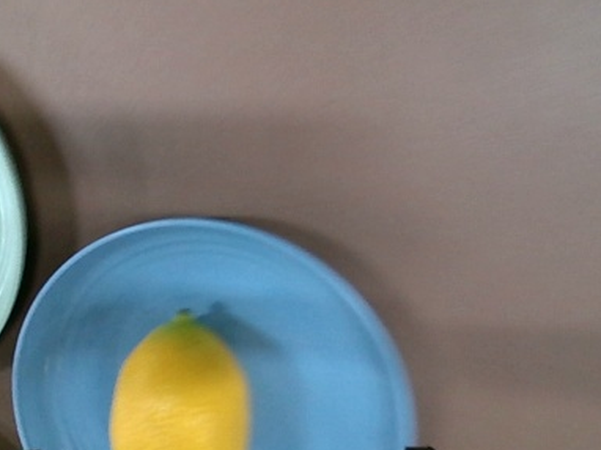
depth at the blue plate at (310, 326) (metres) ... 0.29
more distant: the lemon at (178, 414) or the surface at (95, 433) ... surface at (95, 433)
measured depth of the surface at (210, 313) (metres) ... 0.29
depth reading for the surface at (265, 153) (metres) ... 0.28
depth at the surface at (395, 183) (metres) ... 0.28
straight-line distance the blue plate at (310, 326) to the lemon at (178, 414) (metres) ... 0.07
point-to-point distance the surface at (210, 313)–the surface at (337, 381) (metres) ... 0.07
